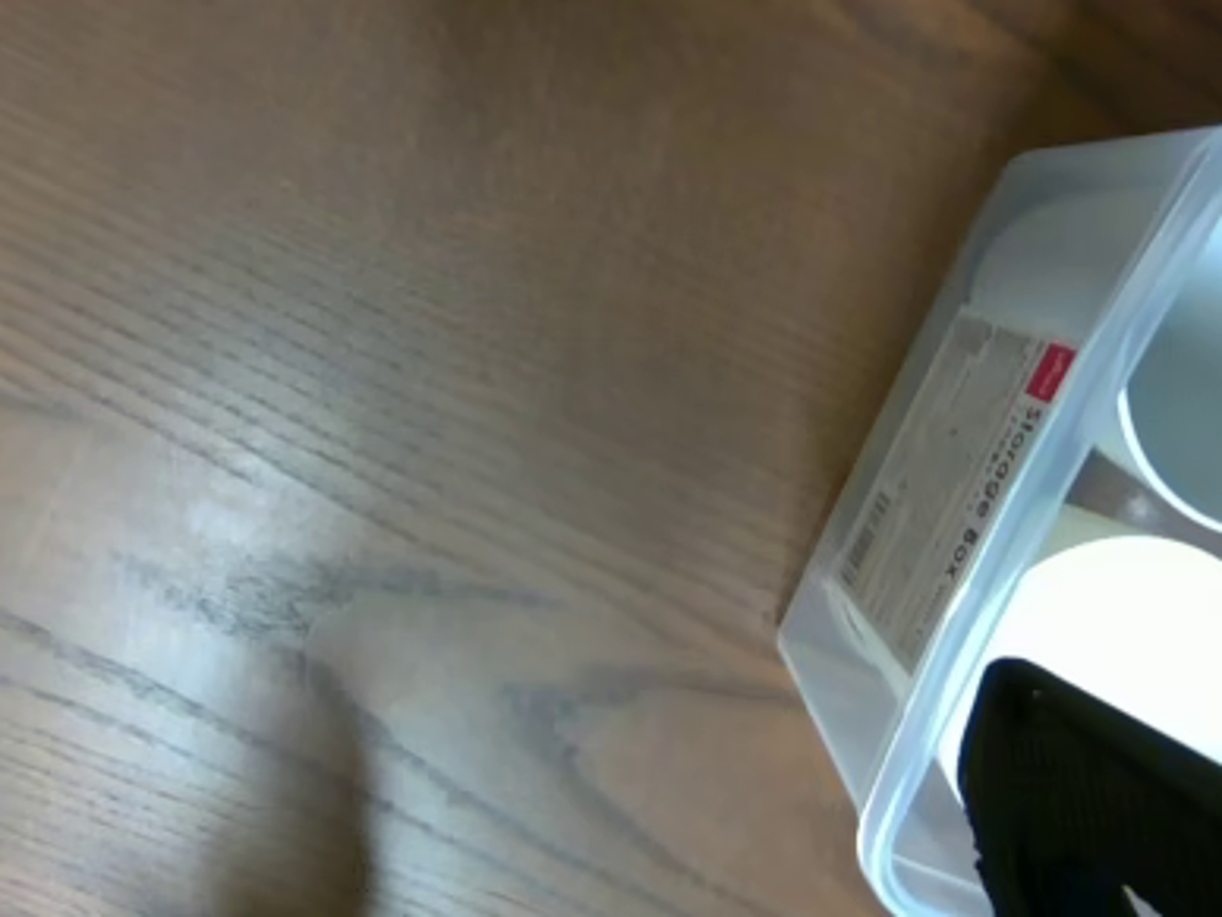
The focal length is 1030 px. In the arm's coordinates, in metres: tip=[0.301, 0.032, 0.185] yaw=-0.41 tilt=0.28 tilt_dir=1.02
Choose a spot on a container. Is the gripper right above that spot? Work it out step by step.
Container: pixel (1100, 212)
Spot straight below the gripper: (430, 351)
Offset right in the picture ~ 0.147 m
Offset up in the picture ~ 0.043 m
Picture right, in the arm's axes = (cos(yaw), sin(yaw)) = (cos(-0.41), sin(-0.41)) = (0.917, -0.399)
Picture up, in the arm's axes = (-sin(yaw), cos(yaw)) = (0.399, 0.917)
Move = offset right * picture right + offset up * picture up = 0.147 * (0.917, -0.399) + 0.043 * (0.399, 0.917) = (0.152, -0.019) m
Target = tip + move = (0.301, 0.032) + (0.152, -0.019) = (0.453, 0.013) m
Length of the move = sqrt(0.152**2 + (-0.019)**2) = 0.153 m
Lined up (within 0.02 m)? 0.153 >= 0.02, so no
